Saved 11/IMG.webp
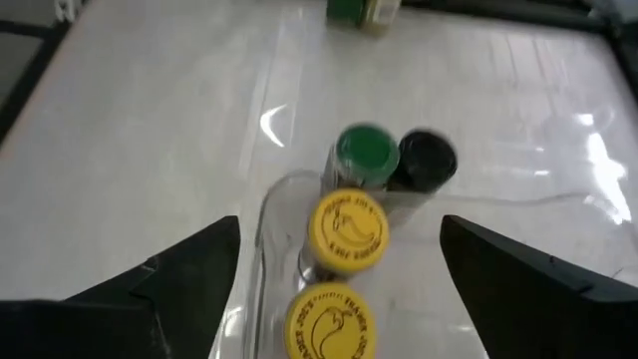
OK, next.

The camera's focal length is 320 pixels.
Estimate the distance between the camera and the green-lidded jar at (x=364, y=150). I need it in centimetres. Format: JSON {"value_cm": 22.4}
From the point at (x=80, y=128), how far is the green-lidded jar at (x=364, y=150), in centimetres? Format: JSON {"value_cm": 29.2}
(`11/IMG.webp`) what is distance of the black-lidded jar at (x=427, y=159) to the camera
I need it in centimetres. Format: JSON {"value_cm": 23.0}
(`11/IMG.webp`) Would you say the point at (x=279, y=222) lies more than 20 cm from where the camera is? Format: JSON {"value": true}
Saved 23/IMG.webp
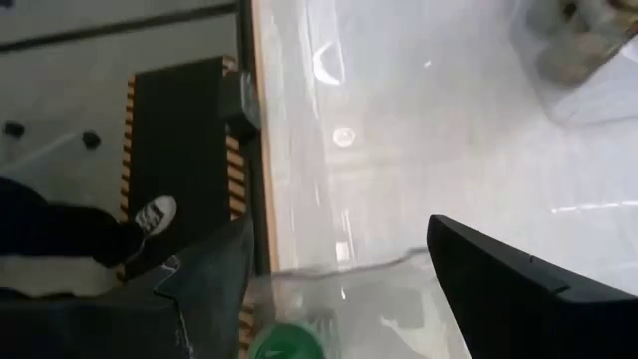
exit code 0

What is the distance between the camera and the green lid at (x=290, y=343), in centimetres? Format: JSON {"value_cm": 18.3}
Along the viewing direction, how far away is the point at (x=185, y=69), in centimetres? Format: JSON {"value_cm": 142.7}
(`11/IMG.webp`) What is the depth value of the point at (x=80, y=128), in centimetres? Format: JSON {"value_cm": 32.7}
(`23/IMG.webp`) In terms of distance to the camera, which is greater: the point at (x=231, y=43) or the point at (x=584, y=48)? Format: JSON {"value": "point at (x=231, y=43)"}
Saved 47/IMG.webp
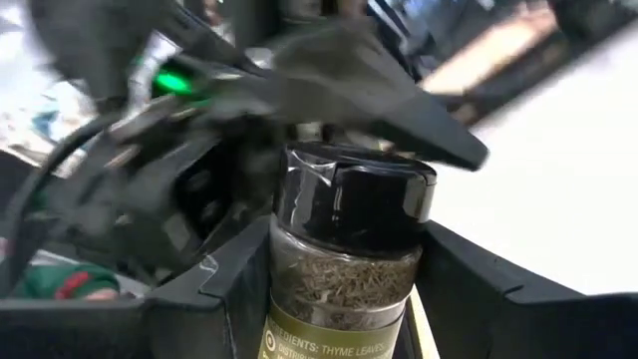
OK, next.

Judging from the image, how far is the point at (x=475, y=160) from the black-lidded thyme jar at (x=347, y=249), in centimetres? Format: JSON {"value_cm": 4.9}
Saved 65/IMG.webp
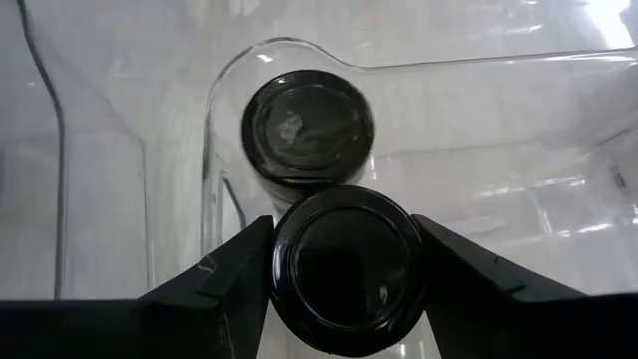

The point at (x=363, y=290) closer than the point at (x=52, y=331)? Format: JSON {"value": false}
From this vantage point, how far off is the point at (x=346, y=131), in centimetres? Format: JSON {"value_cm": 10.4}
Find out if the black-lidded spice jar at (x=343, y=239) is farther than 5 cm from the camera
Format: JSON {"value": true}
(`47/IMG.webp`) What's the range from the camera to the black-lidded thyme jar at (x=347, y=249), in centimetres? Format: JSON {"value_cm": 8.3}
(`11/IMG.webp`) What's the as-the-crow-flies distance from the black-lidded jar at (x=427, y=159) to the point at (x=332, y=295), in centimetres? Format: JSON {"value_cm": 11.7}
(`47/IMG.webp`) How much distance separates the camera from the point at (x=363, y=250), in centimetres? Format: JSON {"value_cm": 8.3}
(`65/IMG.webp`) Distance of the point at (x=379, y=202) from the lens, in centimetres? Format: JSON {"value_cm": 9.7}
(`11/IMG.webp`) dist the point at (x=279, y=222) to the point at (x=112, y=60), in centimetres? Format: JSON {"value_cm": 27.3}
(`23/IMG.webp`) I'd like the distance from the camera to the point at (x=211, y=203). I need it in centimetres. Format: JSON {"value_cm": 120.4}
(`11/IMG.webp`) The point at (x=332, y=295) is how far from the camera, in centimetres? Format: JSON {"value_cm": 17.6}
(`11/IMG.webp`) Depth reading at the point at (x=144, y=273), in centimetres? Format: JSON {"value_cm": 6.6}
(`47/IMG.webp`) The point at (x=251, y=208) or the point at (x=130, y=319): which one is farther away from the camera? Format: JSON {"value": "point at (x=251, y=208)"}
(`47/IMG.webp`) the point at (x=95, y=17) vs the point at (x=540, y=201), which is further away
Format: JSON {"value": "point at (x=540, y=201)"}
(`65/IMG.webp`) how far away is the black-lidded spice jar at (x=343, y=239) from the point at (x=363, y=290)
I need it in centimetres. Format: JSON {"value_cm": 1.5}
